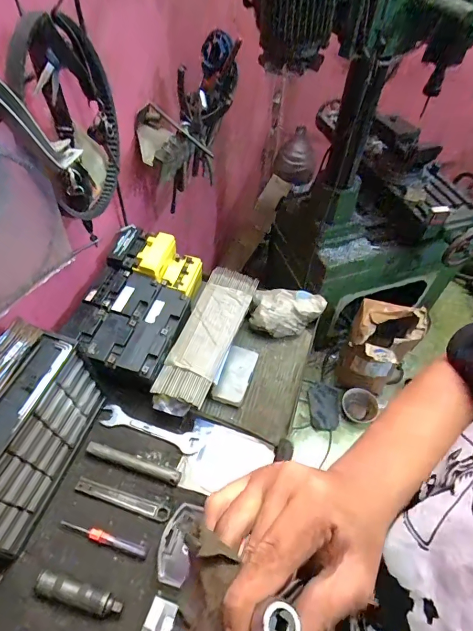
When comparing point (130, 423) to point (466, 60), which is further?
point (466, 60)

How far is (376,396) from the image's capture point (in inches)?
60.56

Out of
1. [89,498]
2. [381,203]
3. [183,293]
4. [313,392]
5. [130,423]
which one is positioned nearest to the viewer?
[89,498]

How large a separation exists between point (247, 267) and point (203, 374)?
3.771ft

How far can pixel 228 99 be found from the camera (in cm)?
83.5

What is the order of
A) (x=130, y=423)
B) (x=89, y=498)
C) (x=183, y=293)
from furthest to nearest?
(x=183, y=293) > (x=130, y=423) > (x=89, y=498)

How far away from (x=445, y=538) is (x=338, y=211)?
1.195 m

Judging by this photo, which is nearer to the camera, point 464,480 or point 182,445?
point 464,480

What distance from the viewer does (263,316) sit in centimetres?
83.9

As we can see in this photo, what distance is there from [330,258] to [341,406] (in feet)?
2.016

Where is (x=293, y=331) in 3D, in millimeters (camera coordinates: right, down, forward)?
(128, 36, 850)

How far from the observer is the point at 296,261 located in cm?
150.2

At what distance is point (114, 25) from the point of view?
756 mm

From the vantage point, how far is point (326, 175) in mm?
1373

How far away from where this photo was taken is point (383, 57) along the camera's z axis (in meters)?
0.823

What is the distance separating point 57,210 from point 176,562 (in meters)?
0.573

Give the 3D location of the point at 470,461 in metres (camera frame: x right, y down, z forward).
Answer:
(0.150, 0.093, 0.241)

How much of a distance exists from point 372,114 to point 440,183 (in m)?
0.325

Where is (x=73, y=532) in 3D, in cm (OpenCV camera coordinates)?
(-26.7, 35.5, 61.5)

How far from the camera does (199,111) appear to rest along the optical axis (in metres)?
0.836

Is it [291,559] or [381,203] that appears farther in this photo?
[381,203]

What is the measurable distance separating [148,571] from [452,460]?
21.01 inches

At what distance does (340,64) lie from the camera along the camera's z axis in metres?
1.284
